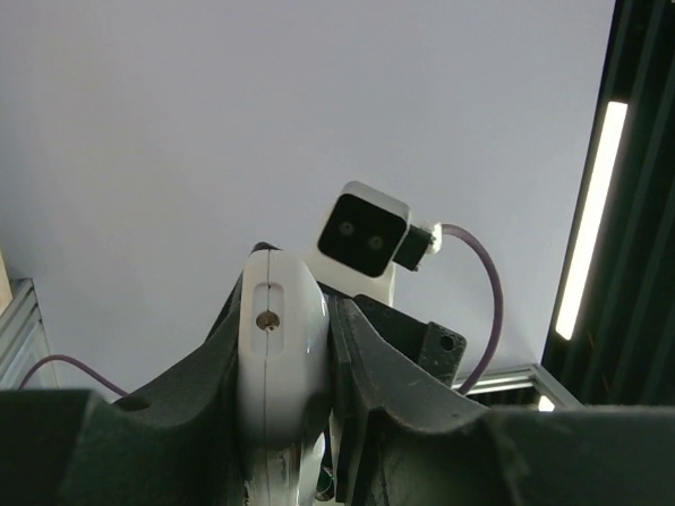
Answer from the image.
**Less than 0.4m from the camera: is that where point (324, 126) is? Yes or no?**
no

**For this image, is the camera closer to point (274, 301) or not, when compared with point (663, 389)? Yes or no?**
yes

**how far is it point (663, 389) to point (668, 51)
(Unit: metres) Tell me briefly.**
About 1.40m apart.

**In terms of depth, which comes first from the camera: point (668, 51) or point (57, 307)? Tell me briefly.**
Going with point (57, 307).

